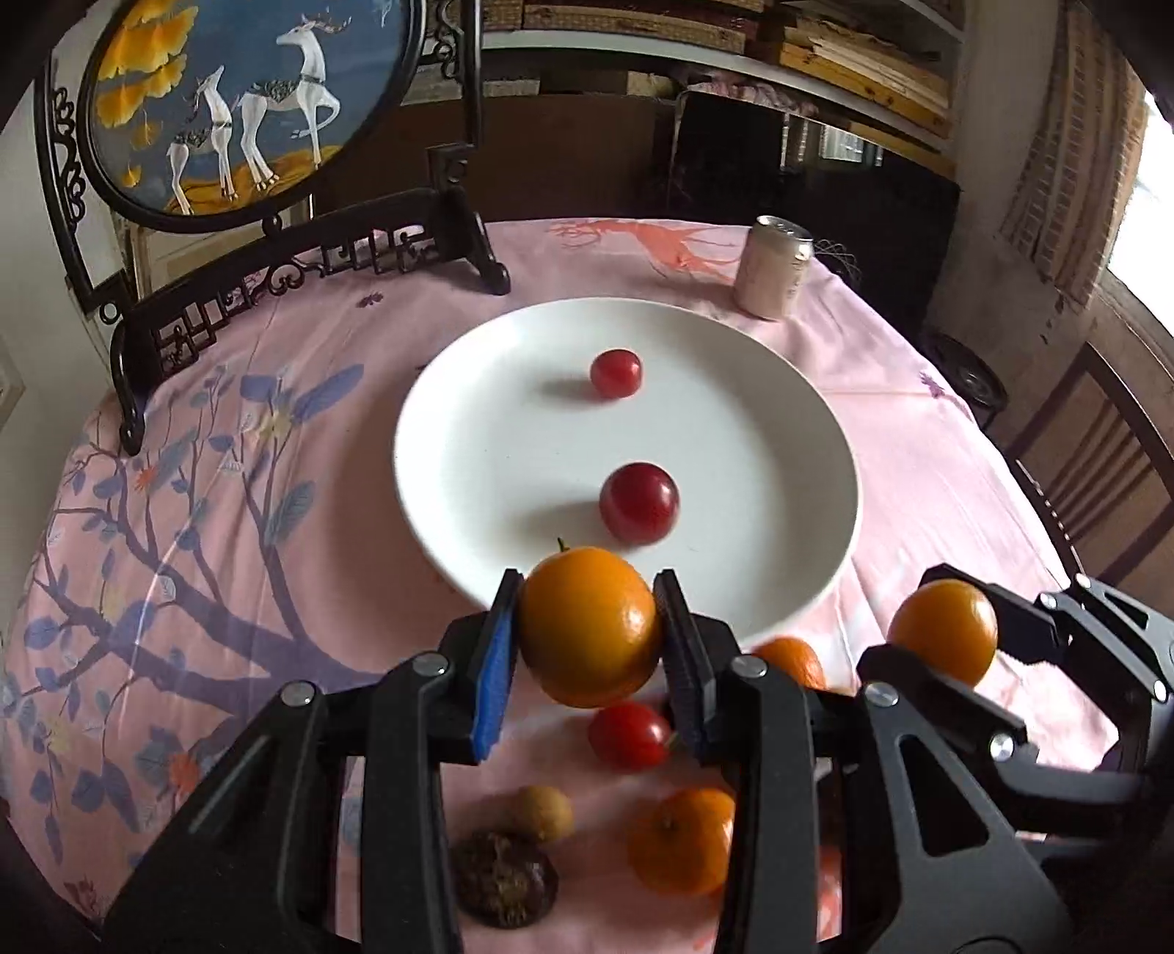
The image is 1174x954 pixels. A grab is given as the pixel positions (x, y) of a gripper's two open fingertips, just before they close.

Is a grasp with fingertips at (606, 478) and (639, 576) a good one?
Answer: Yes

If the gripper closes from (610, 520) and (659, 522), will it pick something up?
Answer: No

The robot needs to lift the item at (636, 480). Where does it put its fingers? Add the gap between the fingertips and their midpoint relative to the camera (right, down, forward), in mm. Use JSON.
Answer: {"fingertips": [[575, 515], [693, 525]], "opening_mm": 59, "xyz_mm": [23, 27, 220]}

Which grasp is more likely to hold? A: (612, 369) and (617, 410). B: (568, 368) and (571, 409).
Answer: A

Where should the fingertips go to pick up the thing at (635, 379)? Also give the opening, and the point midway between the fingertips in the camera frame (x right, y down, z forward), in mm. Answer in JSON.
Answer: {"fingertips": [[566, 365], [665, 415]], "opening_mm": 75, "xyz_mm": [17, -49, 283]}

